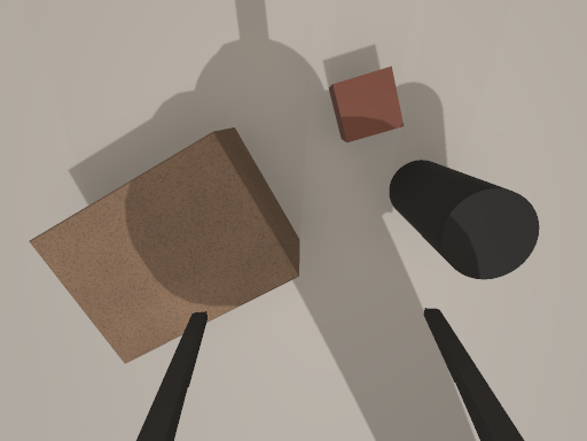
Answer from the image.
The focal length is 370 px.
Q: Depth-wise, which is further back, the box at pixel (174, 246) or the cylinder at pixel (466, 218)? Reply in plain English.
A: Between the box at pixel (174, 246) and the cylinder at pixel (466, 218), the one lying at greater depth is the box.
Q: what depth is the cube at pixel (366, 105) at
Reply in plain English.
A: The cube at pixel (366, 105) is at a depth of 178 mm.
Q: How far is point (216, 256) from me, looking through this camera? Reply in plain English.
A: Along the camera's viewing axis, point (216, 256) is 172 mm out.
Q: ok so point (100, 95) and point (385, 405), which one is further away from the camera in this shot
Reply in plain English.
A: In this photo, of point (100, 95) and point (385, 405), the more distant one is point (385, 405).
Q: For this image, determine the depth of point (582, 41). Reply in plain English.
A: In camera coordinates, point (582, 41) has a depth of 194 mm.
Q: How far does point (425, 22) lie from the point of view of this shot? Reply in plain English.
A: The z-distance from the camera to point (425, 22) is 193 mm.
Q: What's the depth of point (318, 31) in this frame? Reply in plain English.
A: From the lens, point (318, 31) is about 195 mm away.
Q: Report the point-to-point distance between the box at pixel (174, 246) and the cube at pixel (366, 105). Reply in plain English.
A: The real-world distance between the box at pixel (174, 246) and the cube at pixel (366, 105) is approximately 112 mm.
